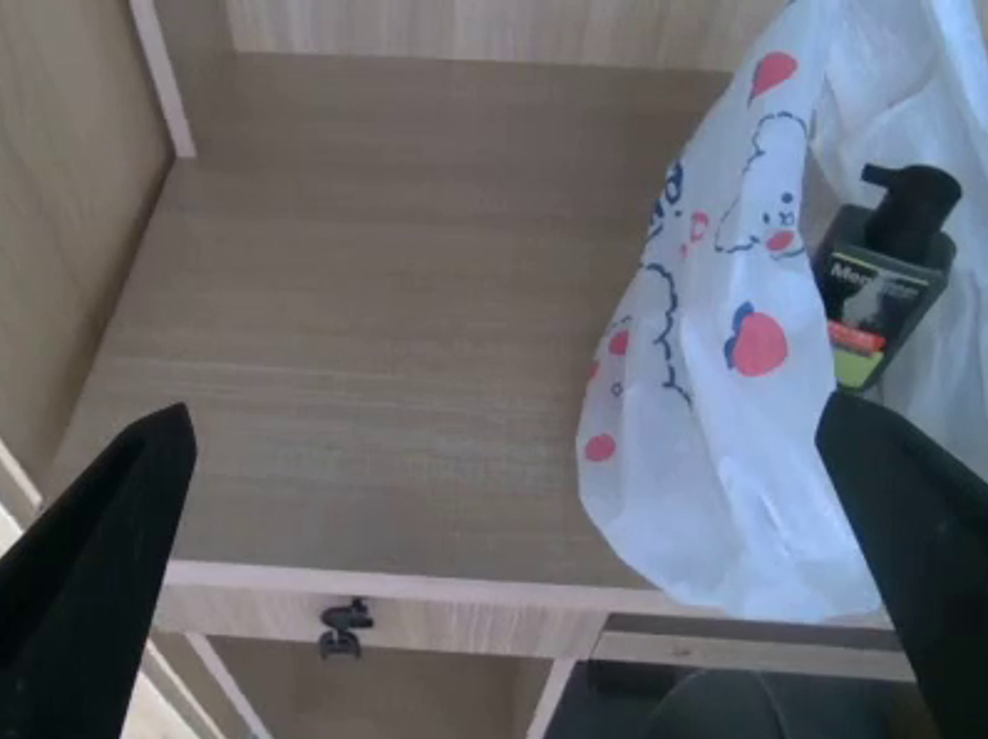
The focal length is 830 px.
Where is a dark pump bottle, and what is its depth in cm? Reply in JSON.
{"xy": [882, 261], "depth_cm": 42.2}
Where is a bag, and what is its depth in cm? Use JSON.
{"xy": [865, 78], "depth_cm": 47.9}
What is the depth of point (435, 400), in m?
0.492
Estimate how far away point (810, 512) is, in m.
0.345
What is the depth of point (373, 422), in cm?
48.2
